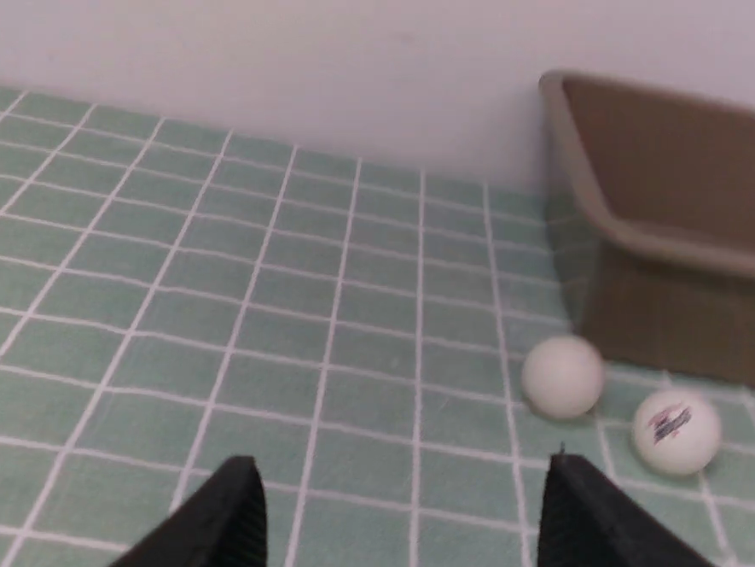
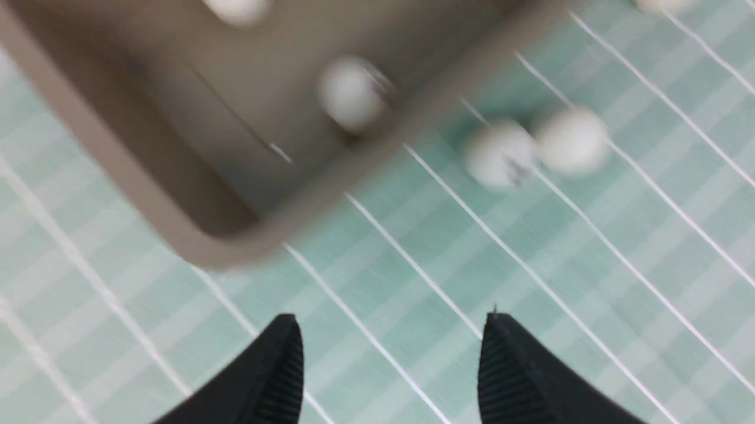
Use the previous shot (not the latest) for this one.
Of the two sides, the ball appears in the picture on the right.
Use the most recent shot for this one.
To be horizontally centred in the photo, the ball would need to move left.
